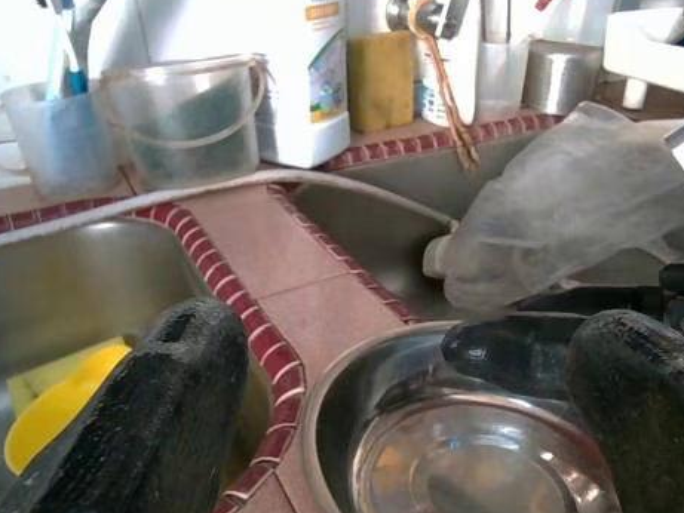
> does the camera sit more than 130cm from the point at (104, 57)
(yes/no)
No.
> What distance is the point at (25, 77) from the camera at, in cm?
Approx. 50cm.
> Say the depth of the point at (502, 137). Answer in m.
Approx. 0.64m.
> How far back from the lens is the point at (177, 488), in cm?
Approx. 7cm.
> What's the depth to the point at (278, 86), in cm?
Approx. 51cm.
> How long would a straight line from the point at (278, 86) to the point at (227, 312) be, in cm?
Approx. 44cm.
